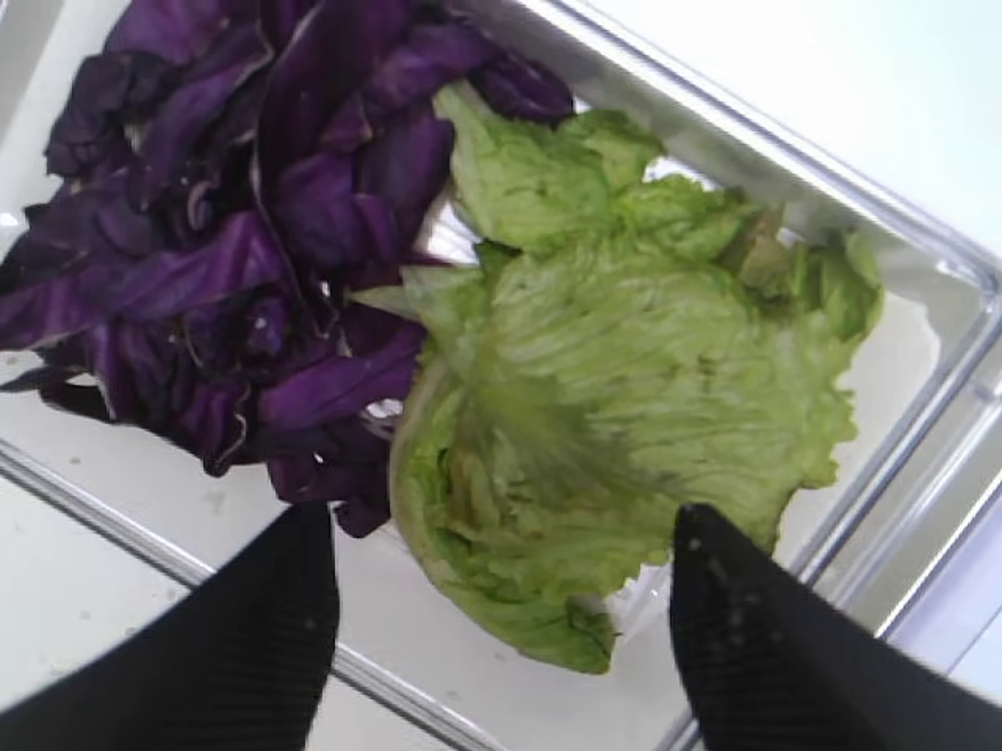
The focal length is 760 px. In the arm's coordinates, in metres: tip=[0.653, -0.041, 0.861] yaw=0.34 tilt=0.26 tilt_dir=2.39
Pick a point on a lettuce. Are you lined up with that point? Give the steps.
Lettuce: pixel (627, 407)
Going straight down, the gripper lands at: (526, 480)
Offset right in the image ≈ 0.020 m
Offset up in the image ≈ 0.017 m
Image right, in the arm's axes = (cos(yaw), sin(yaw)) = (cos(0.34), sin(0.34)) = (0.943, 0.333)
Image up, in the arm's axes = (-sin(yaw), cos(yaw)) = (-0.333, 0.943)
Move = offset right * image right + offset up * image up = 0.020 * (0.943, 0.333) + 0.017 * (-0.333, 0.943) = (0.013, 0.023) m
Target = tip + move = (0.653, -0.041) + (0.013, 0.023) = (0.666, -0.018) m
Distance to move = sqrt(0.013^2 + 0.023^2) = 0.026 m
Lined up (within 0.02 m)? 0.026 >= 0.02, so no
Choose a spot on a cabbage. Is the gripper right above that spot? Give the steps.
Cabbage: pixel (219, 235)
Going straight down, the gripper lands at: (526, 480)
Offset right in the image ≈ -0.071 m
Offset up in the image ≈ 0.051 m
Image right, in the arm's axes = (cos(yaw), sin(yaw)) = (cos(0.34), sin(0.34)) = (0.943, 0.333)
Image up, in the arm's axes = (-sin(yaw), cos(yaw)) = (-0.333, 0.943)
Move = offset right * image right + offset up * image up = -0.071 * (0.943, 0.333) + 0.051 * (-0.333, 0.943) = (-0.084, 0.024) m
Target = tip + move = (0.653, -0.041) + (-0.084, 0.024) = (0.569, -0.017) m
Distance to move = sqrt((-0.084)^2 + 0.024^2) = 0.087 m
Lined up (within 0.02 m)? 0.087 >= 0.02, so no
